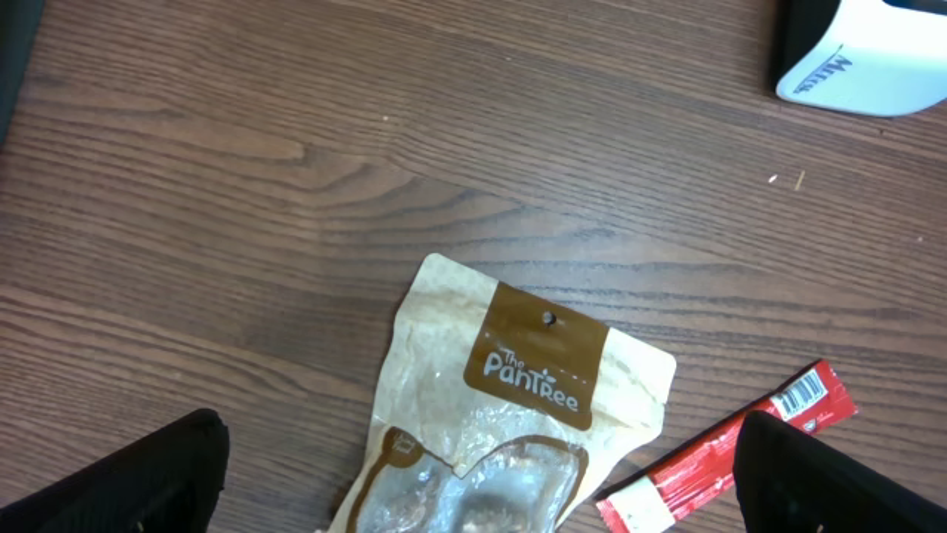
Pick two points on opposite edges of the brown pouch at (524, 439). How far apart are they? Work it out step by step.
Actual size ≈ 13.5 cm
Edges: (376, 391), (611, 468)
Size in the image = √((611 − 376)² + (468 − 391)²) = 247 px
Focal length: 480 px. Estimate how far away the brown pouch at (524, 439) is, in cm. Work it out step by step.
Depth = focal length × actual size ÷ size in the image = 480 × 13.5 ÷ 247 = 26.2 cm
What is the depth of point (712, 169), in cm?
29.0
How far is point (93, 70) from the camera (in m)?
0.284
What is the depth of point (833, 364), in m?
0.283
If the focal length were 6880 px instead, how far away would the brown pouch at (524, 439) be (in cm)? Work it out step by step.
Depth = focal length × actual size ÷ size in the image = 6880 × 13.5 ÷ 247 = 376.0 cm
